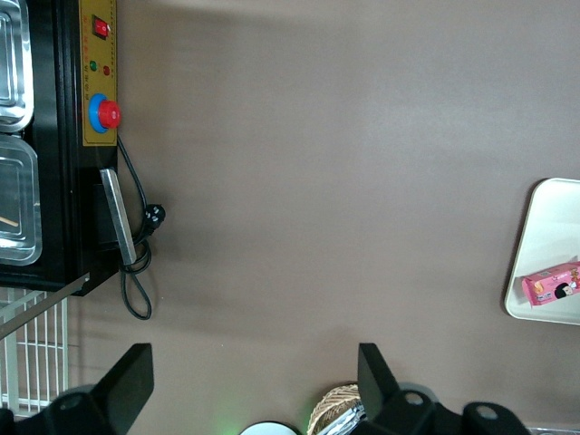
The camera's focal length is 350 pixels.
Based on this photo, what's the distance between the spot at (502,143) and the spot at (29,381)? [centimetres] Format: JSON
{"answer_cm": 98}

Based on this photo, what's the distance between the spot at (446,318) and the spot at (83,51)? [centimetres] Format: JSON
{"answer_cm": 71}

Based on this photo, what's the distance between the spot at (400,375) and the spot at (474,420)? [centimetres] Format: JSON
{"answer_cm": 69}

